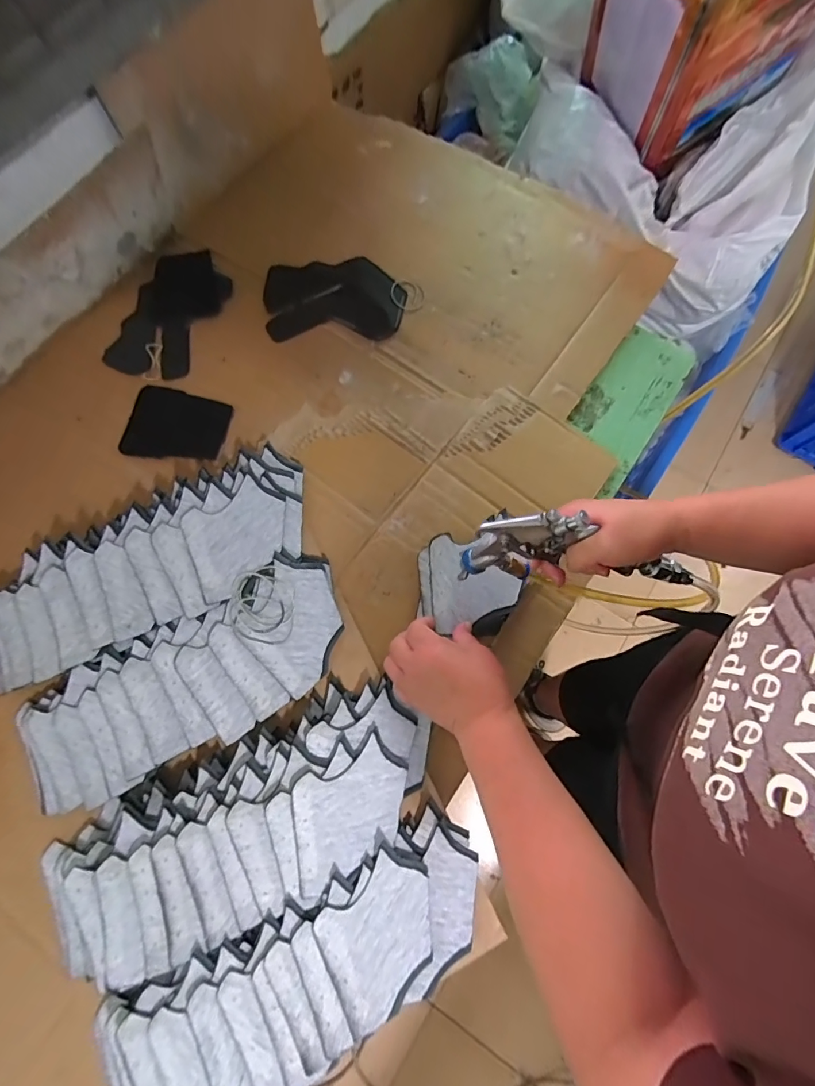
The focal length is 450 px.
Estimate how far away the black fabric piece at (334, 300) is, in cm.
61.0
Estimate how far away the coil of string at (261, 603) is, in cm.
47.7
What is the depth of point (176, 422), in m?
0.566
